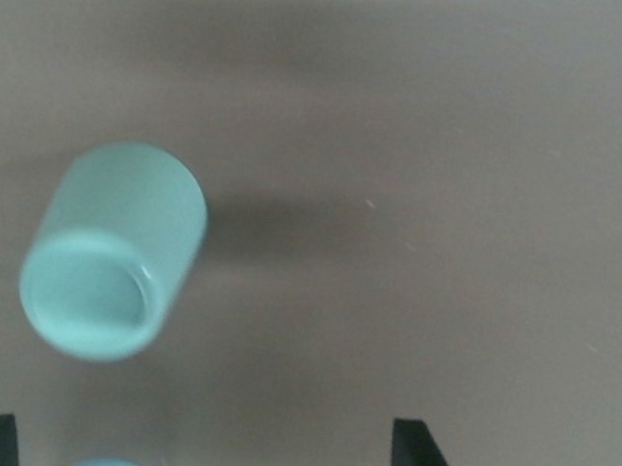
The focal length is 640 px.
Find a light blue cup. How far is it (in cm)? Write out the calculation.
Location: (115, 245)
Opposite edges: (45, 217), (181, 285)
Size in pixels = sqrt((181 - 45)^2 + (285 - 217)^2) = 152 px
Actual size: about 6.1 cm
Depth = focal length * actual size / size in pixels = 640 * 6.1 / 152 = 25.7 cm
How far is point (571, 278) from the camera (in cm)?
32.8
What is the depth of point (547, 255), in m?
0.323
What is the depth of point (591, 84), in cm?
29.0
